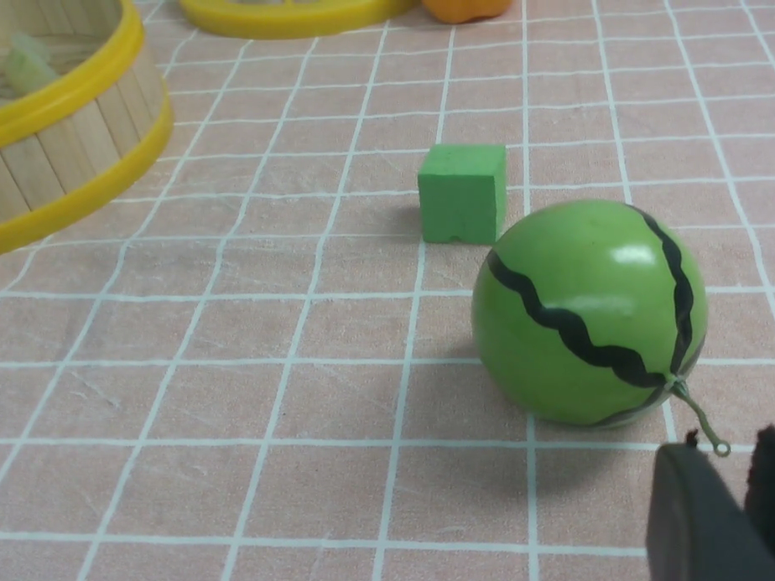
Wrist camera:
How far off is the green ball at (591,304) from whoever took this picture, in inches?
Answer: 9.0 in
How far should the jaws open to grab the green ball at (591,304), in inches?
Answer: 3.0 in
